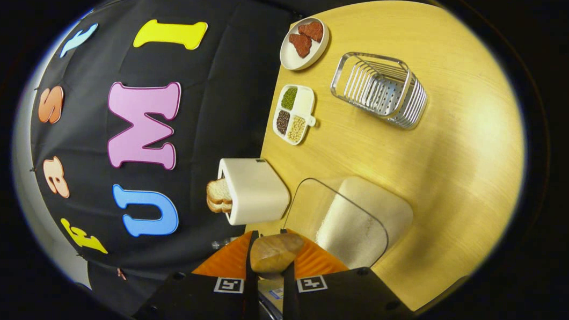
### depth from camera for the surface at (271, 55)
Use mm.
I'd estimate 604 mm.

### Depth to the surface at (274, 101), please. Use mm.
That's 572 mm.

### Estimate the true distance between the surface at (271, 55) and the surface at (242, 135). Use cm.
approx 41.6 cm

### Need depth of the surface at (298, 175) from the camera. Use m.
Approximately 0.447 m.

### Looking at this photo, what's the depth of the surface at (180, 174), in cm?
Approximately 59.2 cm.

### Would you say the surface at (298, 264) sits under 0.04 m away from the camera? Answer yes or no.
no

